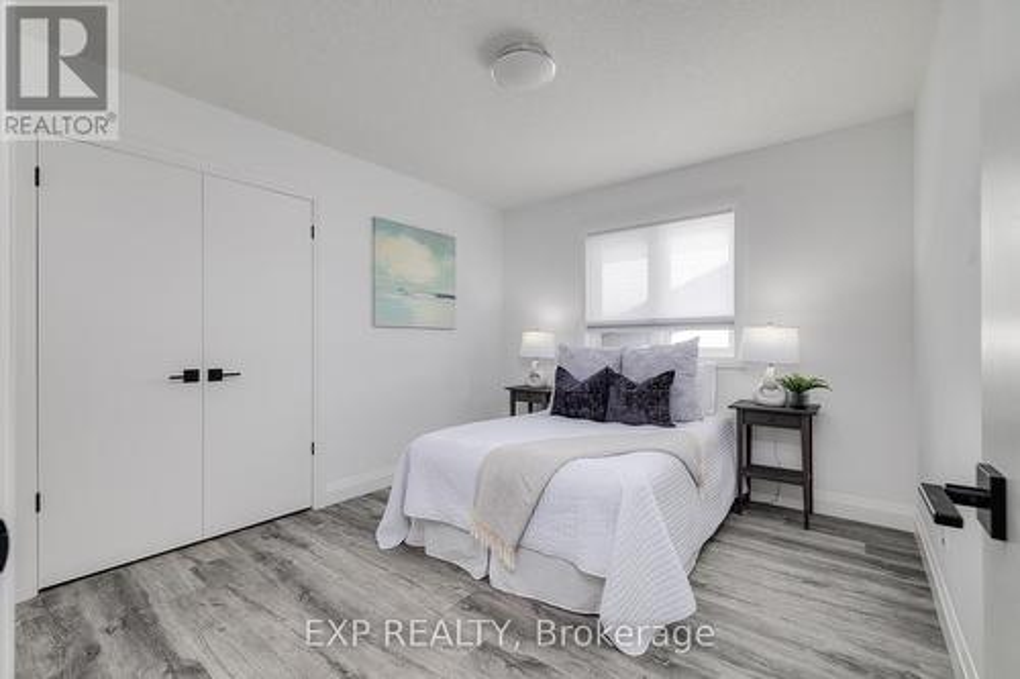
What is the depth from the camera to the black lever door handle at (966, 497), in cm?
59.8
